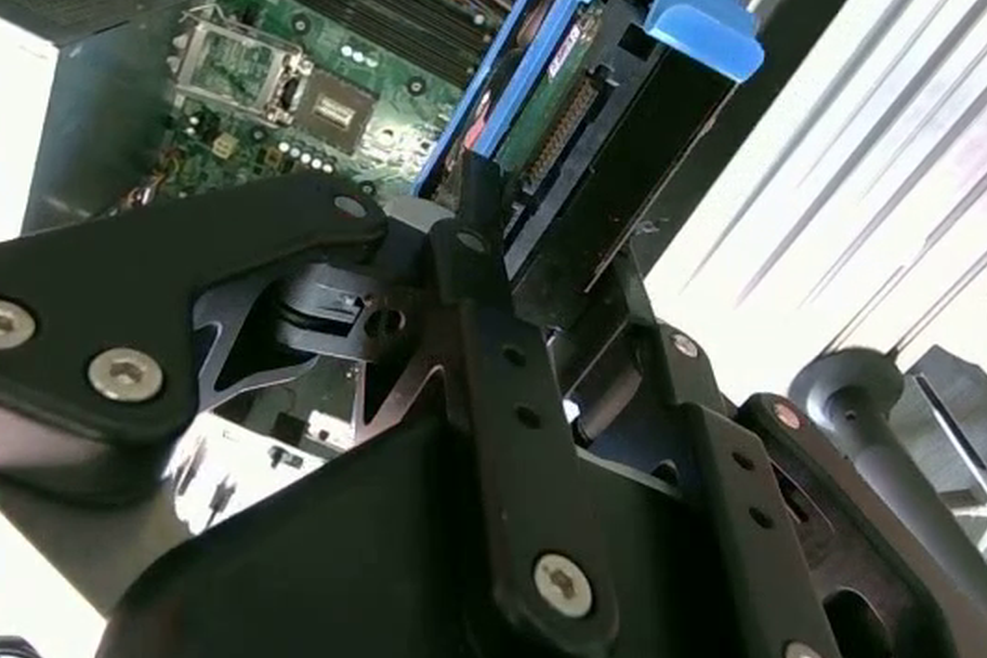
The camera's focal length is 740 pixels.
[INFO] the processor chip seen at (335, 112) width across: 4.3 cm.
